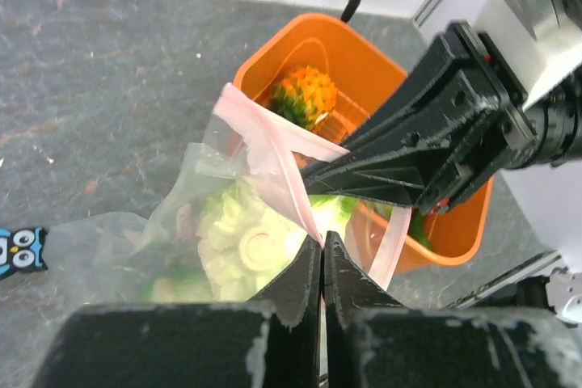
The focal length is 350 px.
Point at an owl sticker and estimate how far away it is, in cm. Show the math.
Pixel: (9, 248)
Edge pixels: (12, 231), (13, 272)
Span in pixels = √((13 - 12)² + (272 - 231)²) = 41 px
Real span ≈ 4.5 cm
Depth = focal length · real span / span in pixels = 350 · 4.5 / 41 = 38.4 cm
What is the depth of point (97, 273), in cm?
40.6
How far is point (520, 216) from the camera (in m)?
0.82
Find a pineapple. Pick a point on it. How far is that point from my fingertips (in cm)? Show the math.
Where the fingertips would meet: pixel (323, 239), depth ≈ 14.9 cm
Pineapple: pixel (304, 93), depth ≈ 51.5 cm
Ahead = object depth - fingertip depth = 51.5 - 14.9 = 36.6 cm
Right of the fingertips ≈ -3.3 cm
Down from the fingertips ≈ -16.9 cm
Total distance = √(ahead² + right² + down²) = √(36.6² + (-3.3)² + (-16.9)²) = 40.4 cm
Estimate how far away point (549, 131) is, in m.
0.20
